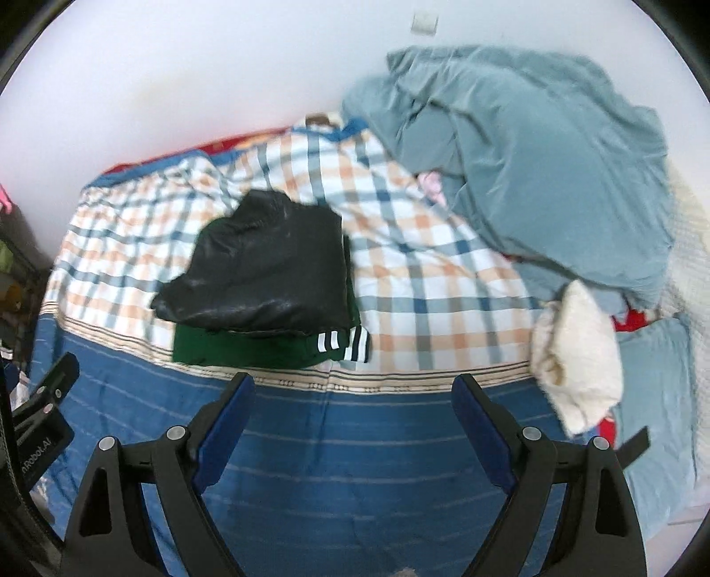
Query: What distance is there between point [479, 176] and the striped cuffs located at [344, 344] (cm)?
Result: ~41 centimetres
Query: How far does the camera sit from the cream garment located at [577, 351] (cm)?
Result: Depth: 36 centimetres.
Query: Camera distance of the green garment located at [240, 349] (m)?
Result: That's 0.39 metres.
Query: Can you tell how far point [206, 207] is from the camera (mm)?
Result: 567 millimetres from the camera.
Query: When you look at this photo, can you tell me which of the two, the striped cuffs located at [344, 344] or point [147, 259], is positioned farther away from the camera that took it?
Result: Point [147, 259], by depth.
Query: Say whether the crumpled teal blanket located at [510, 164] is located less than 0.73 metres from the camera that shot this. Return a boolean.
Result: True
